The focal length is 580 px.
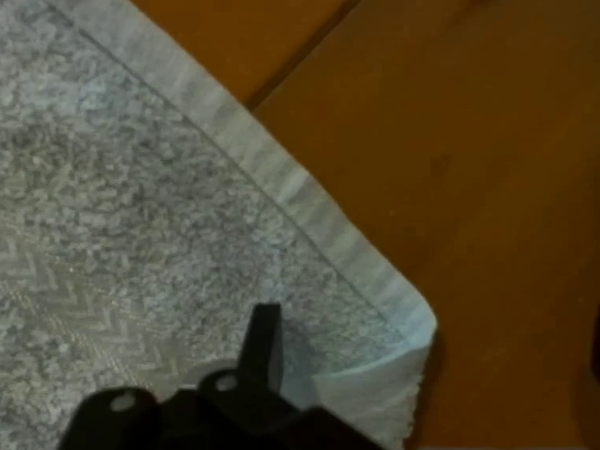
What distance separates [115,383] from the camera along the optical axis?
0.516 feet

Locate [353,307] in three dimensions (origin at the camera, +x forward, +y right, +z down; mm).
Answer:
(175, 16, 25)

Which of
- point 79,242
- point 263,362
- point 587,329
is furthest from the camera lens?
point 587,329

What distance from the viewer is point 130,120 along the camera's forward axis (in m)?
0.148

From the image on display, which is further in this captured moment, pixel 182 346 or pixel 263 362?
pixel 182 346

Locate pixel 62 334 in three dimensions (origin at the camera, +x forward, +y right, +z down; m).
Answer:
(0.152, -0.061, 0.028)

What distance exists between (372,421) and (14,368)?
0.340 ft

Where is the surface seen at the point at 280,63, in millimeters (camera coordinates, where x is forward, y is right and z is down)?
(158, -5, -43)

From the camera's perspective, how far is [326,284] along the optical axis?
171mm

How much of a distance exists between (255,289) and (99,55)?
72mm

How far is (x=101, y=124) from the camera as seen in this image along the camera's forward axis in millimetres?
146

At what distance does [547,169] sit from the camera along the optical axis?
189 millimetres

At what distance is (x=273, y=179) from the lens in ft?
0.530

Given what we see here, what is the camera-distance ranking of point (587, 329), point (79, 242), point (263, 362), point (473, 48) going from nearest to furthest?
point (263, 362) → point (79, 242) → point (473, 48) → point (587, 329)

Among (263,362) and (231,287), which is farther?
(231,287)

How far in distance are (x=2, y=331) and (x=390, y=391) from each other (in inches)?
4.37

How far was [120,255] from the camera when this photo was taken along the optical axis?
0.153m

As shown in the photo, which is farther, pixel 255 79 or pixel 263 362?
pixel 255 79

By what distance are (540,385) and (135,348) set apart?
0.140m

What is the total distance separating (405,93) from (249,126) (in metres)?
0.047

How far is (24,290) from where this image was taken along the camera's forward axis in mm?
148

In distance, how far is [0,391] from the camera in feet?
0.491

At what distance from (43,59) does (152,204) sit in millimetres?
41
